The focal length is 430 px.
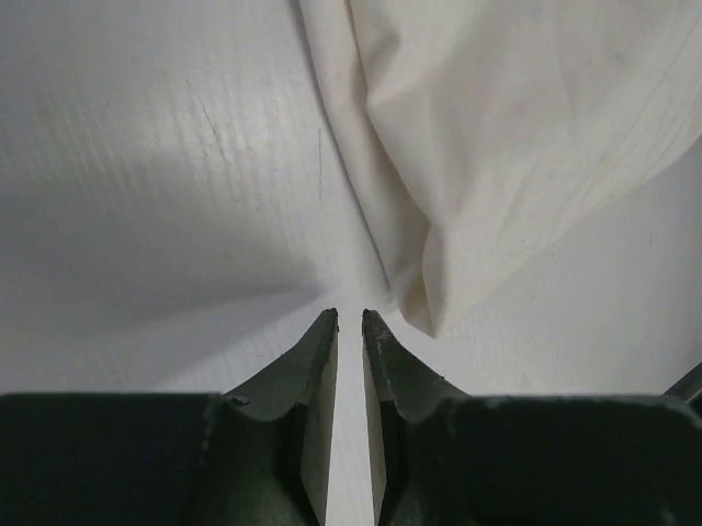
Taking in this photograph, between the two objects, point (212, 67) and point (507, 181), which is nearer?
point (212, 67)

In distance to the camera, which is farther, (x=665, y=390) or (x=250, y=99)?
(x=665, y=390)

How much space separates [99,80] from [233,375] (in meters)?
0.099

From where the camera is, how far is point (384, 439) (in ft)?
0.202

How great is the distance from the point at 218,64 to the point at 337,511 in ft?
0.637

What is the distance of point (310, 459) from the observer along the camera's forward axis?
0.235 ft

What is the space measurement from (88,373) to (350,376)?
0.316ft

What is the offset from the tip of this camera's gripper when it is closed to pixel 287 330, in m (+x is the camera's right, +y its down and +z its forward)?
(-0.022, 0.005, 0.009)

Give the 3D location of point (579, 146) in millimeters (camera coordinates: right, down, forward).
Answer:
(84, -46, 159)

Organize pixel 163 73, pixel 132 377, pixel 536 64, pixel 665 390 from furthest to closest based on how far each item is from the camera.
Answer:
pixel 665 390
pixel 536 64
pixel 132 377
pixel 163 73

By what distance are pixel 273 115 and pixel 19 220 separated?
7.4 cm

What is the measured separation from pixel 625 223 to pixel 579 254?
0.143 feet

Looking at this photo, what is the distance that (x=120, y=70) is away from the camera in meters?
0.109

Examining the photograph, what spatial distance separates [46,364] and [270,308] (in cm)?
6.7

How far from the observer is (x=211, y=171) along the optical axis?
12.8 cm

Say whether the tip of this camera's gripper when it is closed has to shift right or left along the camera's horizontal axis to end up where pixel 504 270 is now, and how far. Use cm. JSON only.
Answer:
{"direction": "right", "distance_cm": 6.3}

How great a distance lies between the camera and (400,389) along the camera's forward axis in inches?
3.16

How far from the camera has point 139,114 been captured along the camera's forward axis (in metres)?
0.114

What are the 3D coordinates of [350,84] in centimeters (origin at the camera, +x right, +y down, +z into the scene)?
(-0.1, -5.6, 13.0)

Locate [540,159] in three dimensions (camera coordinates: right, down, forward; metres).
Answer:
(0.068, -0.040, 0.156)

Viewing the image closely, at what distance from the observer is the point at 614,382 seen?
12.52 inches

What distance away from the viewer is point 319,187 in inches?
5.80

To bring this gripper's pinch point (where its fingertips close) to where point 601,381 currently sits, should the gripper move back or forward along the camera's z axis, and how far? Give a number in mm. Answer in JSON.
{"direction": "forward", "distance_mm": 157}

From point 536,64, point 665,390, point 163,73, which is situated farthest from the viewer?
point 665,390

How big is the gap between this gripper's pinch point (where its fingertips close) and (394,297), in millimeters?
37

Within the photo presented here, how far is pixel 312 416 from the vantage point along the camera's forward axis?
7.3 cm

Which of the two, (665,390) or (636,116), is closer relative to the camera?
(636,116)
